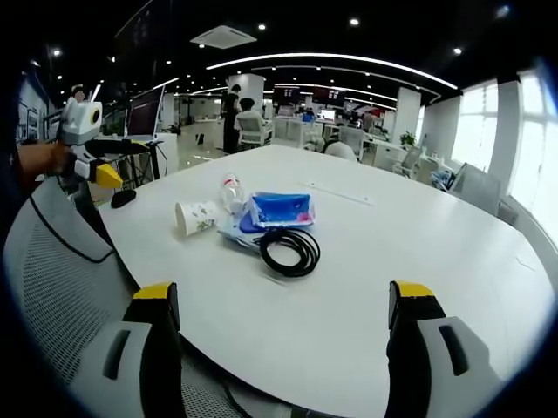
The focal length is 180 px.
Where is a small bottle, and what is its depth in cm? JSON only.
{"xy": [231, 189], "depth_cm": 44.8}
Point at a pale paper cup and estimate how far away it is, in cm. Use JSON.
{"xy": [194, 217], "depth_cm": 33.3}
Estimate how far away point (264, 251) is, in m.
0.309
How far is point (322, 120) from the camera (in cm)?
309.8
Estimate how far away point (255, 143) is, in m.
2.950
